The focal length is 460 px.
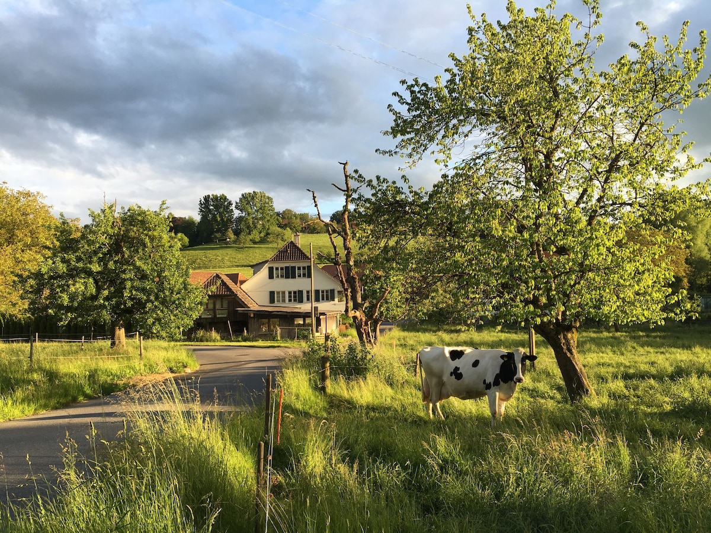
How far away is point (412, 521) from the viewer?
13.4ft

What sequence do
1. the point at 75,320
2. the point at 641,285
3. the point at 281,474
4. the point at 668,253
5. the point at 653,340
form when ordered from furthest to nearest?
the point at 668,253, the point at 653,340, the point at 75,320, the point at 641,285, the point at 281,474

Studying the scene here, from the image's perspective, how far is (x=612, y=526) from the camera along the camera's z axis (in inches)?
158

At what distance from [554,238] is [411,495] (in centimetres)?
597

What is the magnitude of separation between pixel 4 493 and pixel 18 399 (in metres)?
6.68

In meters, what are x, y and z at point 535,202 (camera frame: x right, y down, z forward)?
(3.61, -1.29, 9.16)

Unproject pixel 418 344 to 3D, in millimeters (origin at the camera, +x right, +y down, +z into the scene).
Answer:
(3614, 4539, 26438)

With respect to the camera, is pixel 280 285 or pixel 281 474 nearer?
pixel 281 474

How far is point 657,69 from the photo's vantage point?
1005cm

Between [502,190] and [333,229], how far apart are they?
8138 mm

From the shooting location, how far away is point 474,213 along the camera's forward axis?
30.1ft

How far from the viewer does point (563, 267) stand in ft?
30.1

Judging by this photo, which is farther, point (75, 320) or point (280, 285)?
point (280, 285)

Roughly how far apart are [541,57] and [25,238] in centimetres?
4208

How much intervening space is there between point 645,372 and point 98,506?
16.7 meters

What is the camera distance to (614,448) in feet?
19.3

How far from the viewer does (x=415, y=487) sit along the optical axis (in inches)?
209

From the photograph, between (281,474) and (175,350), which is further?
(175,350)

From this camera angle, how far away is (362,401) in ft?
32.5

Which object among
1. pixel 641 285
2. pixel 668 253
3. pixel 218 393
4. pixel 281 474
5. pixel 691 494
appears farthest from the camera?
pixel 668 253

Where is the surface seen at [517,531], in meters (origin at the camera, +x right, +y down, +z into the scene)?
(1.49, 2.44, 4.20)

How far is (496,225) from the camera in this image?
340 inches

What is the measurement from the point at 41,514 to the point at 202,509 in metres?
1.28
